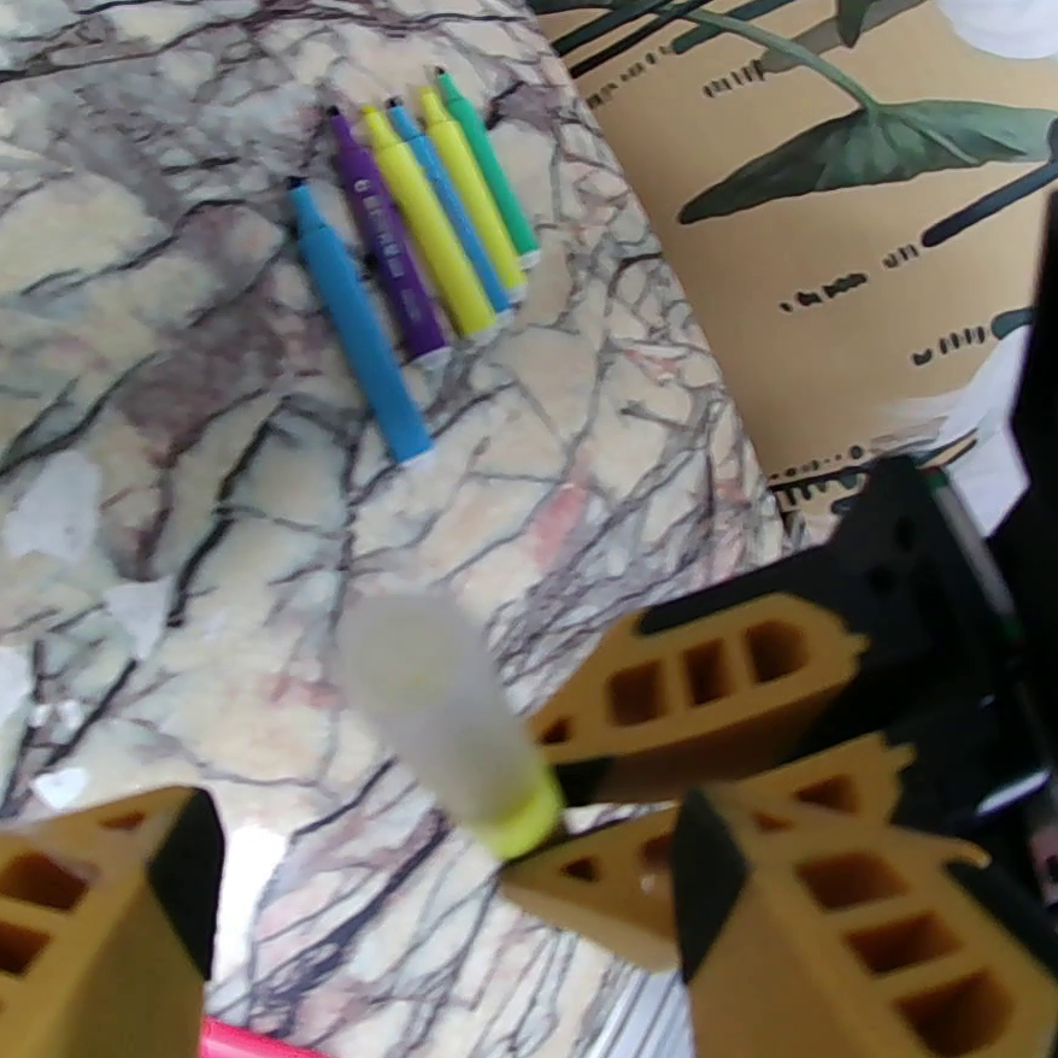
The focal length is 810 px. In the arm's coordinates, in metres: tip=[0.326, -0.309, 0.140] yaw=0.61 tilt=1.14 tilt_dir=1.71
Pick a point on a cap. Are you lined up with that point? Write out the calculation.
Cap: pixel (424, 681)
Where the gripper would land if lowered straight down: (408, 800)
Error right in the picture ≈ -0.017 m
Error up in the picture ≈ 0.011 m
Picture right, in the arm's axes = (cos(yaw), sin(yaw)) = (cos(0.61), sin(0.61)) = (0.820, 0.573)
Picture up, in the arm's axes = (-sin(yaw), cos(yaw)) = (-0.573, 0.820)
Move = error right · picture right + error up · picture up = -0.017 · (0.820, 0.573) + 0.011 · (-0.573, 0.820) = (-0.020, -0.001) m
New position = tip + move = (0.326, -0.309) + (-0.020, -0.001) = (0.306, -0.310) m
Distance to move = √((-0.020)² + (-0.001)²) = 0.02002 m
Lined up (within 0.02 m)? 0.02002 ≥ 0.02, so no
